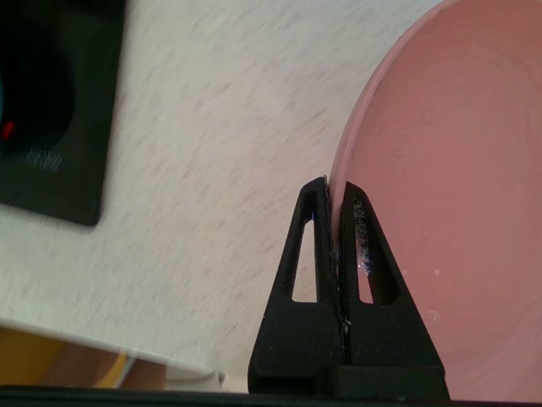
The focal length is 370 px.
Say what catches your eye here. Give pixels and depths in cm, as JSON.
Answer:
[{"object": "plate", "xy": [483, 198], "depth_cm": 18.4}]

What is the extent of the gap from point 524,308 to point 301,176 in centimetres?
15.5

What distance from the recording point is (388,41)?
243 millimetres

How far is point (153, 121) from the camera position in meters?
0.258

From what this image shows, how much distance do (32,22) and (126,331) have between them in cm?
22.2

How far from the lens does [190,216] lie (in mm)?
268

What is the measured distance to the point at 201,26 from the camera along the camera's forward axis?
0.249m

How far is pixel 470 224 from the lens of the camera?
18.4cm

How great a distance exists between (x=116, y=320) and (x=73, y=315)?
0.033 metres

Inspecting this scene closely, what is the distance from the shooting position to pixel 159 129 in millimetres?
258

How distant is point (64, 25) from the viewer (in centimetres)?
24.1

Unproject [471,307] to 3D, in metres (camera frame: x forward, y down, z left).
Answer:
(0.183, 0.054, -0.104)

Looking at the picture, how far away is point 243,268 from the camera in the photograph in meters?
0.275

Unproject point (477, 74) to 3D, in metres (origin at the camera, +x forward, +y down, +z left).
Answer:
(0.169, -0.062, -0.099)

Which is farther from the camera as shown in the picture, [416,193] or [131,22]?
[131,22]

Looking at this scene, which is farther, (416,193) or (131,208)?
(131,208)

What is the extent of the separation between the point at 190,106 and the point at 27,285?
184 millimetres
